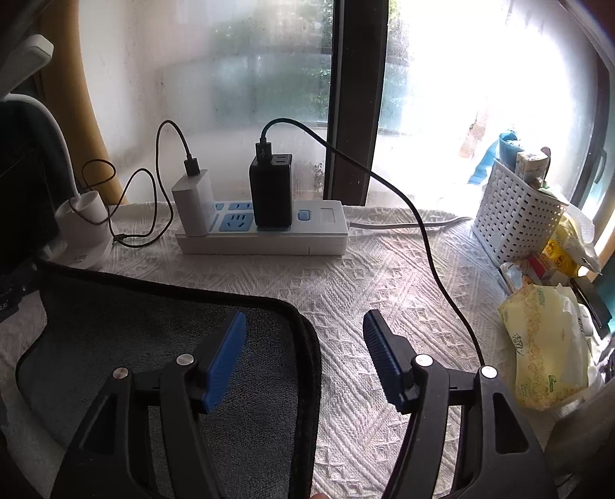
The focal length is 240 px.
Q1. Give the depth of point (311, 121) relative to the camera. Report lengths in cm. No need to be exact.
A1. That's 37 centimetres.

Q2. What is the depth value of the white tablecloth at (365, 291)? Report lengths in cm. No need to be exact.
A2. Around 21 centimetres.

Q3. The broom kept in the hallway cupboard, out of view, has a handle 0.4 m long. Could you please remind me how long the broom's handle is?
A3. 0.4 m

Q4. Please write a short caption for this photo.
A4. Cluttered tabletop beside a bright window

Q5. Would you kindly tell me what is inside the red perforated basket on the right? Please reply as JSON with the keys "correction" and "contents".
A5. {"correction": "The perforated basket is white, not red.", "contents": "assorted small items, including something blue"}

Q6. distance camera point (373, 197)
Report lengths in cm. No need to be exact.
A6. Approximately 41 centimetres.

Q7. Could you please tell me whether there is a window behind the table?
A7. Yes, there is.

